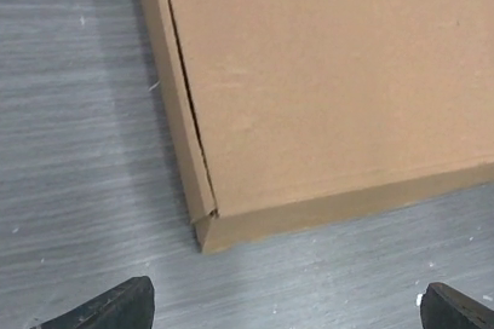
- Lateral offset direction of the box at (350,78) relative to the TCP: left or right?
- For the box at (350,78), it's right.
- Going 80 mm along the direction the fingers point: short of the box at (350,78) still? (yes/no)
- yes
